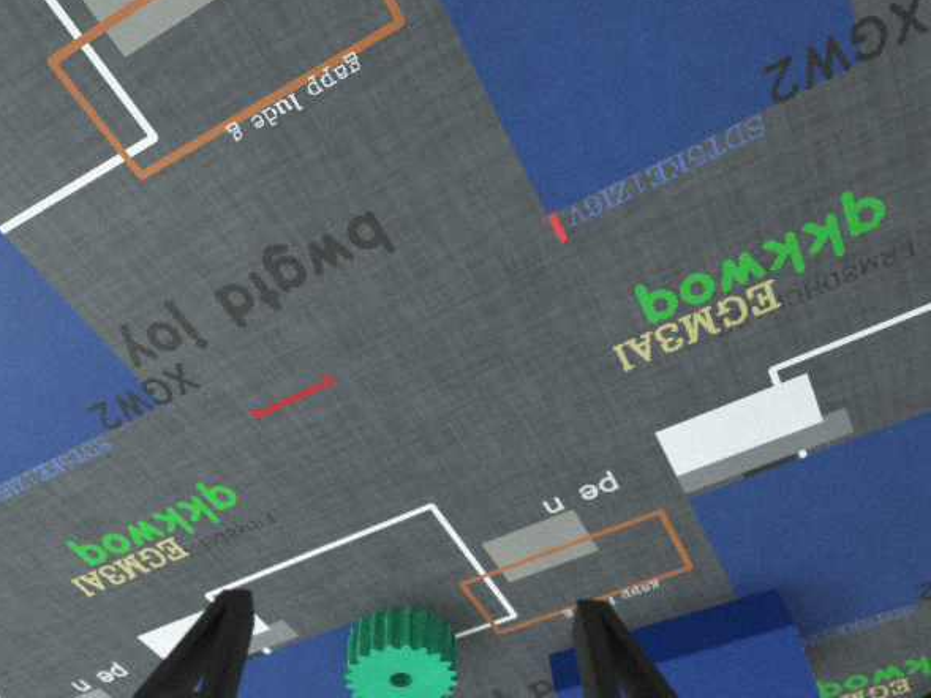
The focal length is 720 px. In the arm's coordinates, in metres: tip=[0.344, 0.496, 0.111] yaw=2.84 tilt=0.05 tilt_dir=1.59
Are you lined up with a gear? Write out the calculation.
Gear: pixel (400, 656)
Spot straight below the gripper: (418, 206)
Error right in the picture ≈ -0.004 m
Error up in the picture ≈ -0.231 m
Picture right, in the arm's axes = (cos(yaw), sin(yaw)) = (cos(2.84), sin(2.84)) = (-0.955, 0.297)
Picture up, in the arm's axes = (-sin(yaw), cos(yaw)) = (-0.297, -0.955)
Move = error right × picture right + error up × picture up = -0.004 × (-0.955, 0.297) + (-0.231) × (-0.297, -0.955) = (0.072, 0.219) m
Goal = tip + move = (0.344, 0.496) + (0.072, 0.219) = (0.416, 0.715) m
Length of the move = √(0.072² + 0.219²) = 0.231 m
Lined up (within 0.02 m)? 0.231 ≥ 0.02, so no
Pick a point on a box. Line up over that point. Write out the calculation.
Box: pixel (718, 652)
Spot straight below the gripper: (418, 206)
Error right in the picture ≈ 0.153 m
Error up in the picture ≈ -0.224 m
Picture right, in the arm's axes = (cos(yaw), sin(yaw)) = (cos(2.84), sin(2.84)) = (-0.955, 0.297)
Picture up, in the arm's axes = (-sin(yaw), cos(yaw)) = (-0.297, -0.955)
Move = error right × picture right + error up × picture up = 0.153 × (-0.955, 0.297) + (-0.224) × (-0.297, -0.955) = (-0.080, 0.259) m
Goal = tip + move = (0.344, 0.496) + (-0.080, 0.259) = (0.264, 0.755) m
Length of the move = √((-0.080)² + 0.259²) = 0.271 m
Lined up to begin with (within 0.02 m)? 0.271 ≥ 0.02, so no
